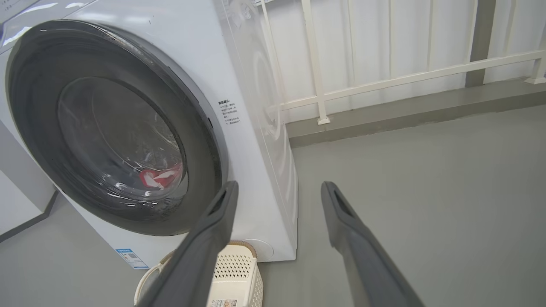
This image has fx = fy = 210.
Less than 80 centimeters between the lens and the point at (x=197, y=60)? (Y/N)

Y

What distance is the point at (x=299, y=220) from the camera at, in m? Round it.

around 0.78 meters

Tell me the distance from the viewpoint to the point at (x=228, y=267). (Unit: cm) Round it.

around 63 centimeters

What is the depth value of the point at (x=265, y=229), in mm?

around 555 millimeters

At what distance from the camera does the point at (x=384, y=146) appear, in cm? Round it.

around 106 centimeters

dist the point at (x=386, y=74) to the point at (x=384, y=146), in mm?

around 511 millimeters

